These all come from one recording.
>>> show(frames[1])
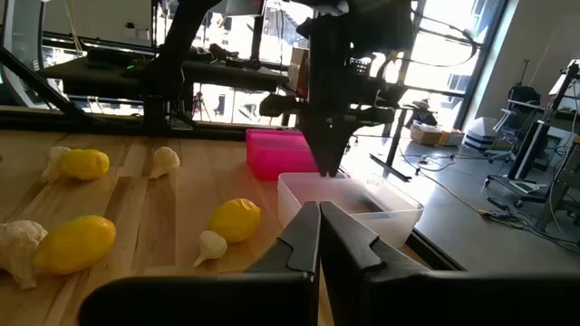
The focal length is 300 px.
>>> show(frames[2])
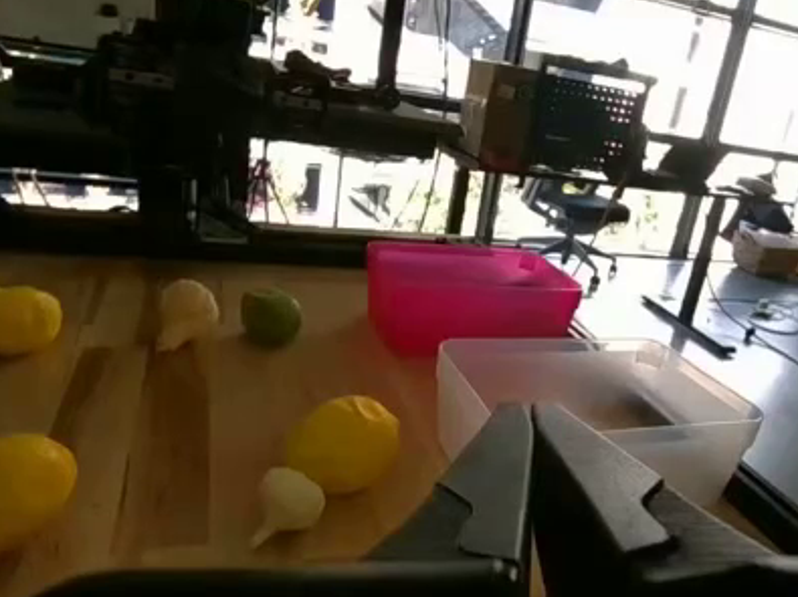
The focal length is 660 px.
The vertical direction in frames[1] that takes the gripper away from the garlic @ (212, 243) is up.
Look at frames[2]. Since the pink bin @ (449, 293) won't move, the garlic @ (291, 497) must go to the right in the image to meet it.
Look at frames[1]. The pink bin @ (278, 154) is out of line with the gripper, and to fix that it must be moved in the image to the right.
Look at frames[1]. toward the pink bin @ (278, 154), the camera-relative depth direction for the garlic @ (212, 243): farther
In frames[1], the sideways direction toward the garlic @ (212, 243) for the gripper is left.
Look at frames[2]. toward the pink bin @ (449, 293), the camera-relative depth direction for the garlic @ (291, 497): farther
